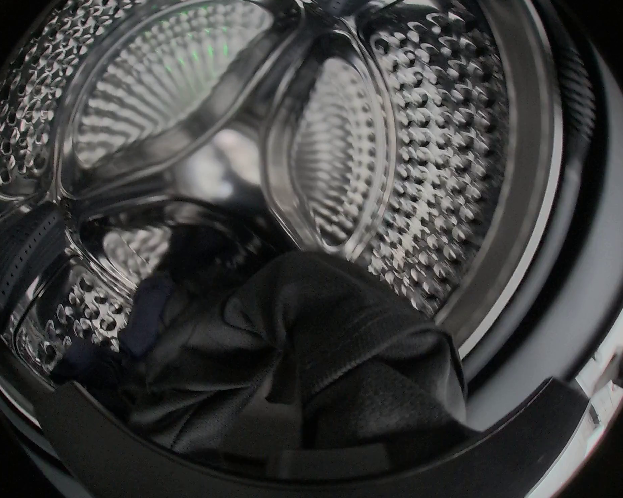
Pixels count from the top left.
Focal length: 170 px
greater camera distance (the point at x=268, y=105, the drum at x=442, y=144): The drum at x=442, y=144.
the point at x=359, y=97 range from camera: 22.5 centimetres.
